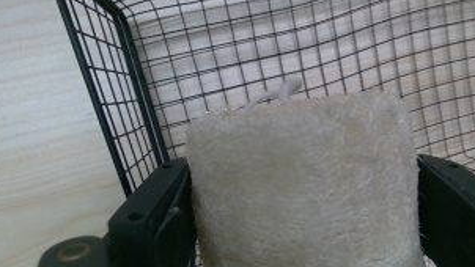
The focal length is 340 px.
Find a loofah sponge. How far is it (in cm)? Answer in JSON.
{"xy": [304, 167], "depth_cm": 7.4}
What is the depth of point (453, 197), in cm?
7.8
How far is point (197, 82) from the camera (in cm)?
20.7
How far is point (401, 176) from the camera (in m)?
0.080
